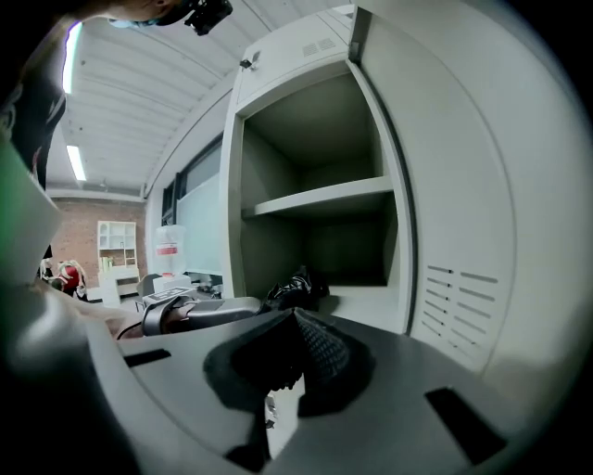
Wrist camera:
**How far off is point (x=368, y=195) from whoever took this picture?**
Estimated at 0.179 m.

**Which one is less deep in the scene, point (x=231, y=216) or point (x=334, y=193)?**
Should be point (x=334, y=193).

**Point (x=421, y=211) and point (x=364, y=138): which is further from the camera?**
That would be point (x=364, y=138).

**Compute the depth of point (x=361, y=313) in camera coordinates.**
Around 0.215 m.

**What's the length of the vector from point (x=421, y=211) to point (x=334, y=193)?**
The distance is about 0.115 m.

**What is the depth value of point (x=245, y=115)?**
Looks like 0.235 m.

